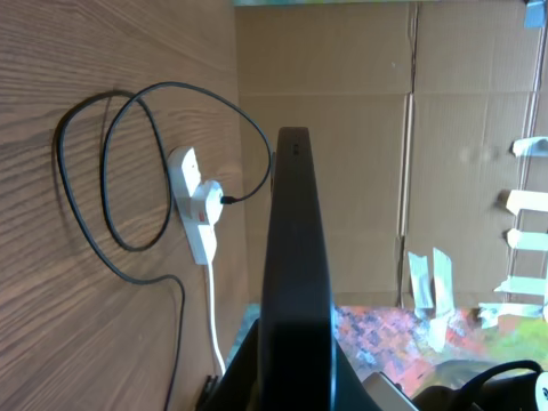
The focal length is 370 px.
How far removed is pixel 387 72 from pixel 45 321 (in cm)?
85.6

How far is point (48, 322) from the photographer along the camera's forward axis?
0.978 ft

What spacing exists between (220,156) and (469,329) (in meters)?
0.86

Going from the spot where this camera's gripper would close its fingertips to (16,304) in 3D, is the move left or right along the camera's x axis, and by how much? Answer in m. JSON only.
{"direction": "left", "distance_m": 0.185}

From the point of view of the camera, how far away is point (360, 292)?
3.433ft

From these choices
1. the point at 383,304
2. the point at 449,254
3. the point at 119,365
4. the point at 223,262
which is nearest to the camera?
the point at 119,365

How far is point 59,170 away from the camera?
30.2cm

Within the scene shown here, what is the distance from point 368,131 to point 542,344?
809 mm

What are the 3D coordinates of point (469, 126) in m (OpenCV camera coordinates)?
(0.489, -0.198, 0.893)

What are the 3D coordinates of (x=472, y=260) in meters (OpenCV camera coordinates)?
(0.544, 0.152, 0.981)

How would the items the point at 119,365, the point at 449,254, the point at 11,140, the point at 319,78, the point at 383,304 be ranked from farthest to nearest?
1. the point at 383,304
2. the point at 449,254
3. the point at 319,78
4. the point at 119,365
5. the point at 11,140

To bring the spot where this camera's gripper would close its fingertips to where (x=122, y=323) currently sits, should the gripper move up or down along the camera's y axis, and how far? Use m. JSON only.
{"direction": "down", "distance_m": 0.092}

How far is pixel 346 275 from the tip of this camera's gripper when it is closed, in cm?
97.7

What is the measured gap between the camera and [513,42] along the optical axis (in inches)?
32.75

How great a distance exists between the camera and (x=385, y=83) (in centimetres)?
89.8

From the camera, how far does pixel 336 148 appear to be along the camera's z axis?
0.95m

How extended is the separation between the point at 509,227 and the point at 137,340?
36.94 inches

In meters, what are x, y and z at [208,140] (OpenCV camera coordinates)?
(-0.121, -0.120, 0.701)

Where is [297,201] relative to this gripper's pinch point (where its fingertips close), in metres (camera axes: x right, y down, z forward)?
(0.001, -0.035, -0.002)

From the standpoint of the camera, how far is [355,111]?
923 millimetres

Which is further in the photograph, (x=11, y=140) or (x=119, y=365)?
(x=119, y=365)

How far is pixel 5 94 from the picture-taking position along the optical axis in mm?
260

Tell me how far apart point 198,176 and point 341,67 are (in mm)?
528

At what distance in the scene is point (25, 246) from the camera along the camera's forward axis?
0.28 metres

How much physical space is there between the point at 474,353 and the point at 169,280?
0.97 meters

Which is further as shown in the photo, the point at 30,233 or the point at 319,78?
the point at 319,78

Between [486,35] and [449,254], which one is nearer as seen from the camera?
[486,35]
